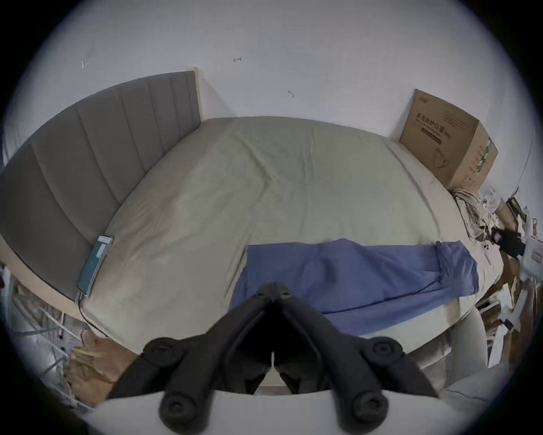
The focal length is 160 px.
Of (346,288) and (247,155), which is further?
(247,155)

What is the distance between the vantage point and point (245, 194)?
384 mm

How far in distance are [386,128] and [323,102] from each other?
0.55 metres

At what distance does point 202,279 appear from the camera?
24.2 centimetres

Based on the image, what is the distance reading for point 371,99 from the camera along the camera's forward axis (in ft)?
2.48

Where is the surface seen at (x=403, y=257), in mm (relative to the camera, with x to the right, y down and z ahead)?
(286, 84, 266)

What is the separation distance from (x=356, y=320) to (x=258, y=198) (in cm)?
31.9

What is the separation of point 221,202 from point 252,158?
0.718 ft

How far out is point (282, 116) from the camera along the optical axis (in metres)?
0.91

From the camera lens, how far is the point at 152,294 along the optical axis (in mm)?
210

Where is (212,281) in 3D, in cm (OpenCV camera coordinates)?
(-9.7, 10.4, 24.1)

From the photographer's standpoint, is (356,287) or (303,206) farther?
(303,206)

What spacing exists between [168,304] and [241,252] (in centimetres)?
16.0

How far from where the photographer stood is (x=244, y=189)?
1.298 feet

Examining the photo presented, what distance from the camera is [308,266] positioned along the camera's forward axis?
0.26 metres

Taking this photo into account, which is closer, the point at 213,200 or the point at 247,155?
the point at 213,200

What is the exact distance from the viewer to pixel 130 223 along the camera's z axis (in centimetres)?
31.0

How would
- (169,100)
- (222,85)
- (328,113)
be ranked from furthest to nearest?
(328,113) > (222,85) > (169,100)

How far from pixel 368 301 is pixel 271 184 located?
0.34 m

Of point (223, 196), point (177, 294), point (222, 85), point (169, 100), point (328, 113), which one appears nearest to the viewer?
point (177, 294)

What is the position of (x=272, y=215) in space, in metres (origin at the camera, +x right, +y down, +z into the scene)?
(0.002, -0.006, 0.343)

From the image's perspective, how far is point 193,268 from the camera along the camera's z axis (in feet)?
0.83

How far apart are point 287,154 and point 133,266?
1.814 feet
